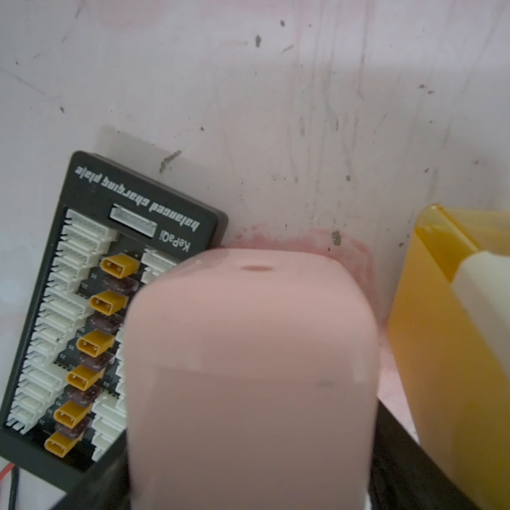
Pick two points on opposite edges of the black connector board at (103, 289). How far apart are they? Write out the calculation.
Physical span ≈ 14.4 cm
Opposite edges: (20, 467), (154, 181)
Span in pixels = √((154 − 20)² + (467 − 181)²) = 316 px
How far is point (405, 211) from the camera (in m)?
0.122
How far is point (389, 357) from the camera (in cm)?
12.8
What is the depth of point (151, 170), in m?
0.133
